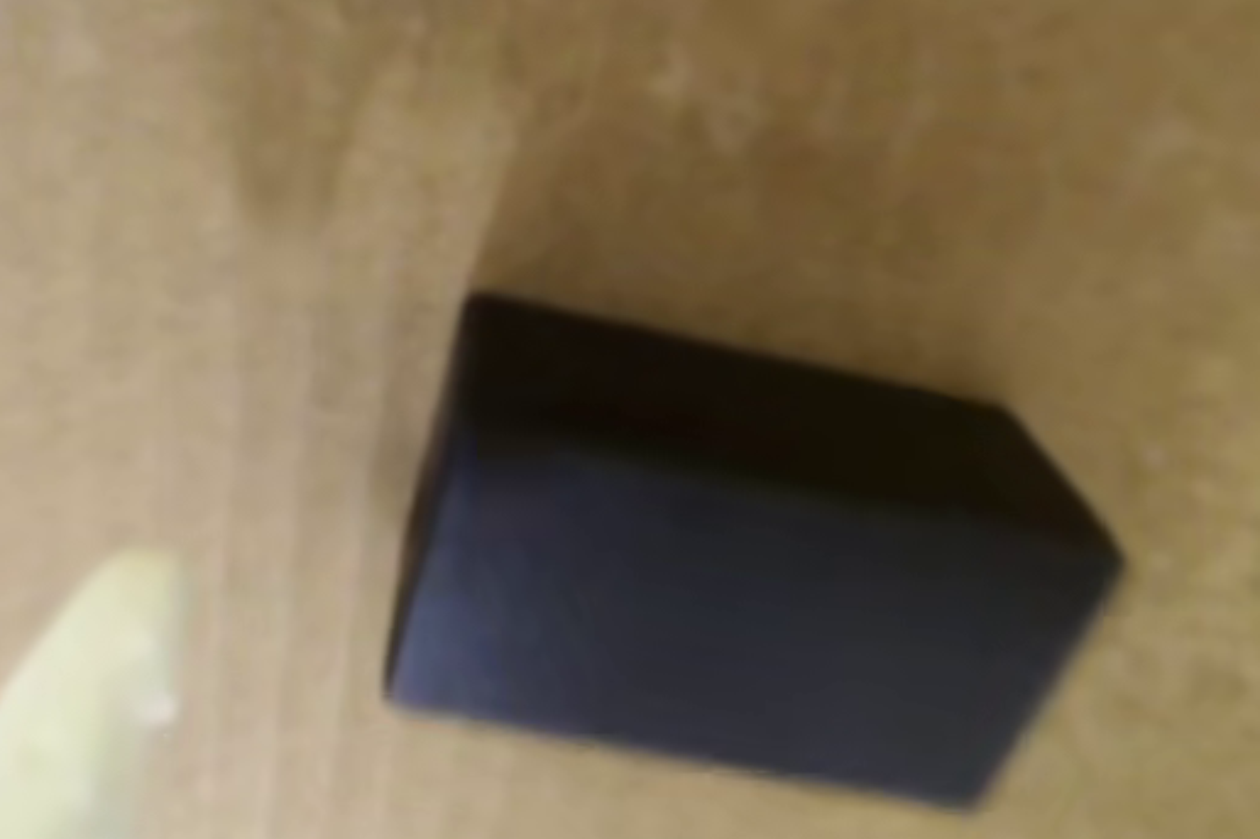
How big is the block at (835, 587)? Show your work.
Actual span ≈ 3.5 cm
Opposite edges: (420, 493), (1078, 643)
Apparent span = √((1078 - 420)² + (643 - 493)²) = 675 px
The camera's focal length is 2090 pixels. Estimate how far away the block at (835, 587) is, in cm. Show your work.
Distance = focal length × actual span / apparent span = 2090 × 3.5 / 675 = 10.8 cm
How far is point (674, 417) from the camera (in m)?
0.104
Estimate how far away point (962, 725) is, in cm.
11.1
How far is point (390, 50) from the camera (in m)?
0.104
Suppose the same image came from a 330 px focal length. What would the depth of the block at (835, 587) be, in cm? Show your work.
Distance = focal length × actual span / apparent span = 330 × 3.5 / 675 = 1.7 cm
